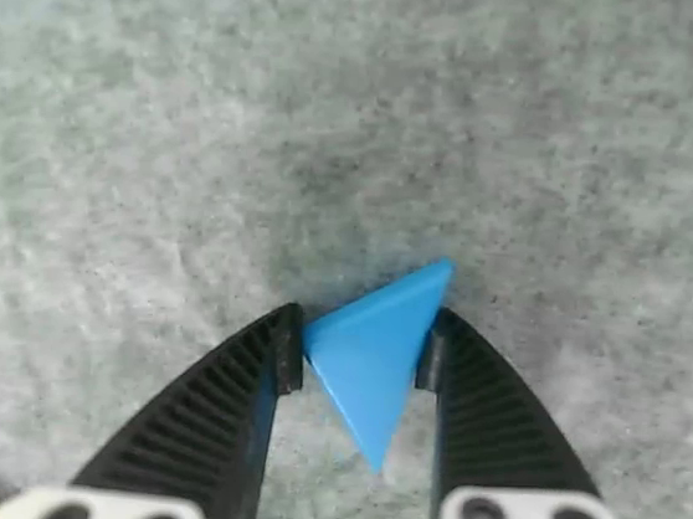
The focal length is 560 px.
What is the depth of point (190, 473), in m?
0.08
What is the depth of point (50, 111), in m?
0.10
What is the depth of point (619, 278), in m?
0.11
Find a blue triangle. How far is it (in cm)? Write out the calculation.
Pixel: (380, 334)
Edge pixels: (305, 327), (416, 367)
Size in the image = √((416 − 305)² + (367 − 327)²) = 118 px
Actual size ≈ 2.5 cm
Depth = focal length × actual size ÷ size in the image = 560 × 2.5 ÷ 118 = 11.9 cm
